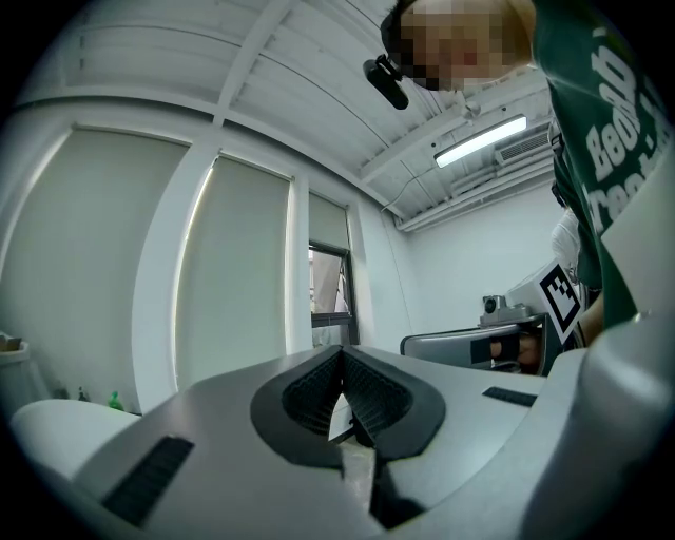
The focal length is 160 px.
How far from the camera would you say point <321, 150> is?
1.37 m from the camera.

What depth would a depth sensor at the camera report for point <248, 332>?
The depth is 0.91 m.

Looking at this photo, is point <248, 223> or point <388, 213> farther from where the picture was taken?
Looks like point <388, 213>.

Distance from camera: which is greater, point <251, 213> or point <404, 169>?
point <404, 169>

What's the 3D distance point <321, 150> to point <248, 332>?
About 1.72 m, straight-line.

If I'm looking through this camera, how far away is point <310, 180>?
It's about 1.46 m away.

